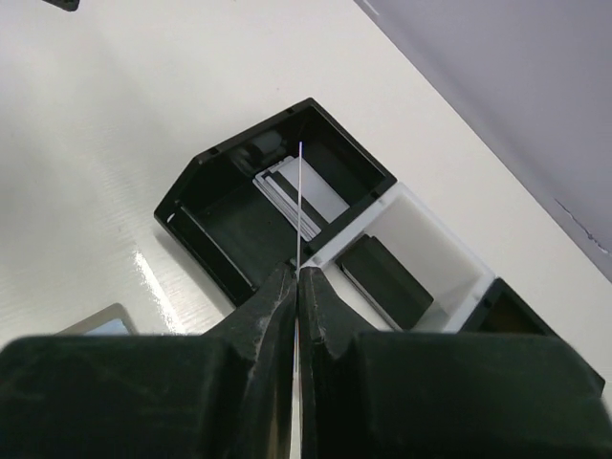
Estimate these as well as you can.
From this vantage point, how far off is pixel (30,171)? ~33.4 cm.
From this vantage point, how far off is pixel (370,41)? ~59.0 cm.
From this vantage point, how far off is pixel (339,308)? ~9.5 cm.
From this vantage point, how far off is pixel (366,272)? ~37.0 cm.
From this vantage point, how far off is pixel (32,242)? ~30.6 cm.
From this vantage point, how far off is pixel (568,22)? ~44.2 cm.
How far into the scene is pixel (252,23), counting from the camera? ~52.6 cm.
